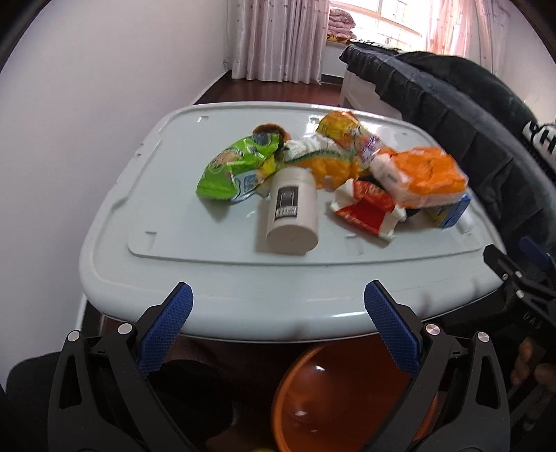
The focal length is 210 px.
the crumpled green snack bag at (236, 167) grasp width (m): 0.058
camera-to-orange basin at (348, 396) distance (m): 0.322
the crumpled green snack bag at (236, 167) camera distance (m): 0.216
